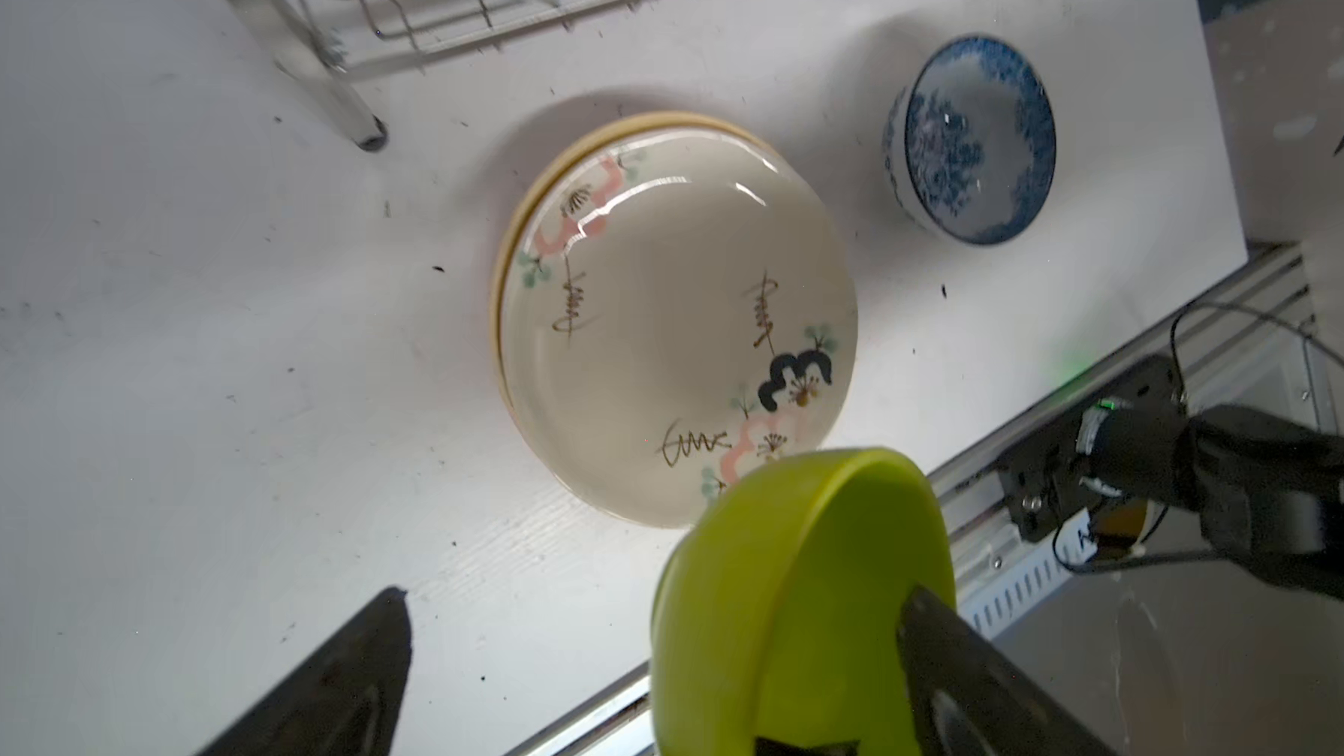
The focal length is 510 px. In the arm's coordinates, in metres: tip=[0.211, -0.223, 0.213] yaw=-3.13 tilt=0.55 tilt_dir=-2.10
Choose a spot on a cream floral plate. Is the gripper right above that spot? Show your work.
Cream floral plate: at (675, 317)
Spot straight below the gripper: (544, 428)
Gap right in the picture ≈ 0.073 m
Gap up in the picture ≈ 0.052 m
Picture right, in the arm's axes = (cos(yaw), sin(yaw)) = (cos(-3.13), sin(-3.13)) = (-1.000, -0.012)
Picture up, in the arm's axes = (-sin(yaw), cos(yaw)) = (0.012, -1.000)
Move = gap right × picture right + gap up × picture up = 0.073 × (-1.000, -0.012) + 0.052 × (0.012, -1.000) = (-0.072, -0.053) m
New position = tip + move = (0.211, -0.223) + (-0.072, -0.053) = (0.139, -0.276) m
Distance to move = √((-0.072)² + (-0.053)²) = 0.089 m
Lined up (within 0.02 m)? 0.089 ≥ 0.02, so no
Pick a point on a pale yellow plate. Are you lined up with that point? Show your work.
Pale yellow plate: at (522, 249)
Spot straight below the gripper: (544, 428)
Gap right in the picture ≈ -0.011 m
Gap up in the picture ≈ 0.083 m
Picture right, in the arm's axes = (cos(yaw), sin(yaw)) = (cos(-3.13), sin(-3.13)) = (-1.000, -0.012)
Picture up, in the arm's axes = (-sin(yaw), cos(yaw)) = (0.012, -1.000)
Move = gap right × picture right + gap up × picture up = -0.011 × (-1.000, -0.012) + 0.083 × (0.012, -1.000) = (0.012, -0.083) m
New position = tip + move = (0.211, -0.223) + (0.012, -0.083) = (0.223, -0.306) m
Distance to move = √(0.012² + (-0.083)²) = 0.084 m
Lined up (within 0.02 m)? 0.084 ≥ 0.02, so no
